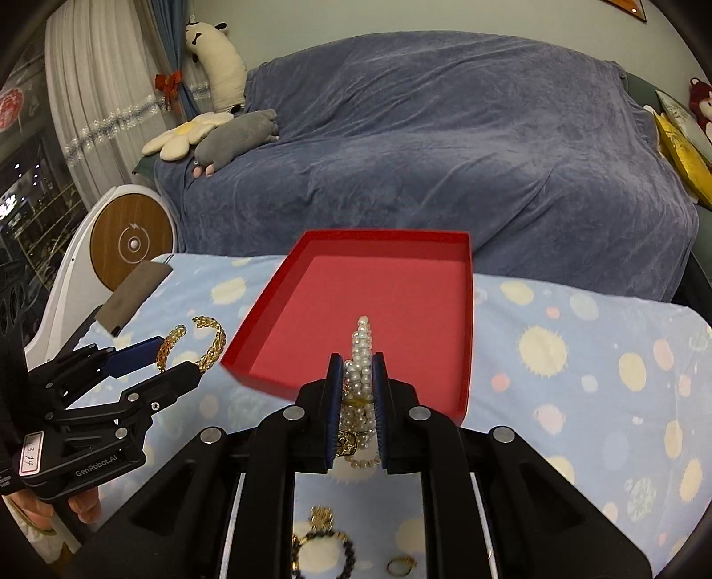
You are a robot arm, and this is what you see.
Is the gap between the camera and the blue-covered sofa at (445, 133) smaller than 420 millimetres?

nope

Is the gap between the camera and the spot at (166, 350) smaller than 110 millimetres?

nope

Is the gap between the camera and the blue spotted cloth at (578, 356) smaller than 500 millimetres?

yep

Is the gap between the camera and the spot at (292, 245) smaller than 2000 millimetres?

yep

